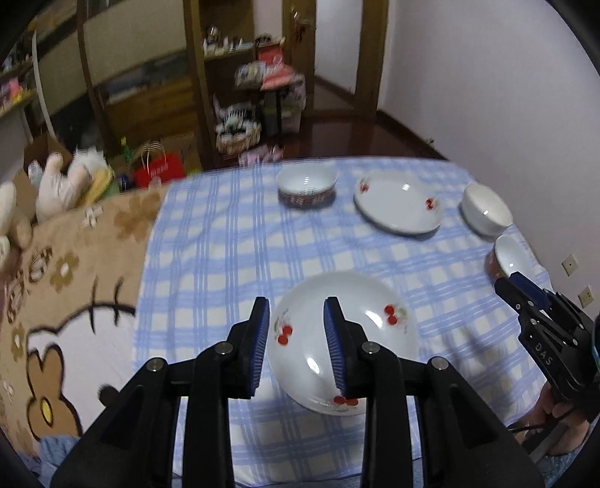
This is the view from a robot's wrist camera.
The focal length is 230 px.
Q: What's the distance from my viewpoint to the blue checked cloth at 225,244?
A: 37.5 cm.
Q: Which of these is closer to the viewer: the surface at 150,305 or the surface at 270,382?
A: The surface at 270,382.
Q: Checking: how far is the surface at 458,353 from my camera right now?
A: 24.5 cm.
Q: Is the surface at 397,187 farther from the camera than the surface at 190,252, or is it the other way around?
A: The surface at 397,187.
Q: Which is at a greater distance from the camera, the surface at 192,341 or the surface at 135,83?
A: The surface at 135,83.
